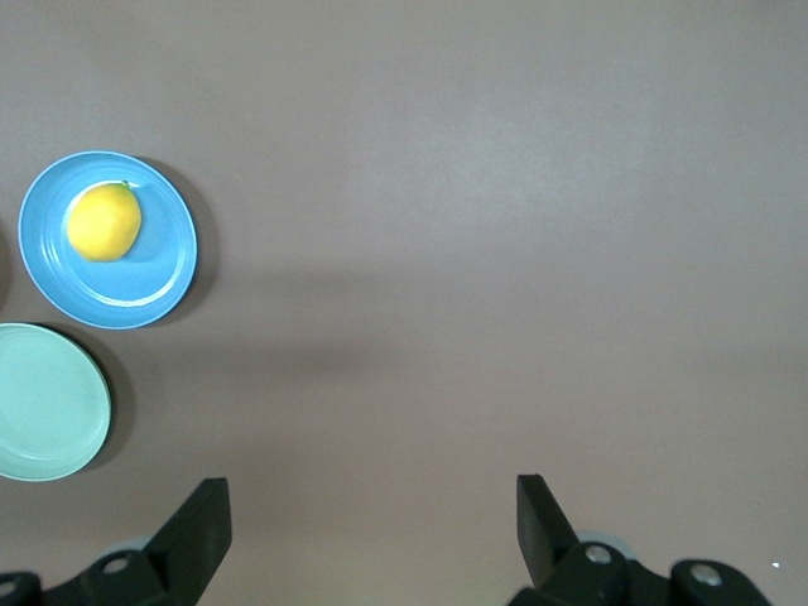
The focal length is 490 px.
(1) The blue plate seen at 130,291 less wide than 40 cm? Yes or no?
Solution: Yes.
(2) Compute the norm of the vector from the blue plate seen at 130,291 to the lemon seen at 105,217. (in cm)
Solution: 10.0 cm.
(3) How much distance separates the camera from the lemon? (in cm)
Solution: 49.6 cm.
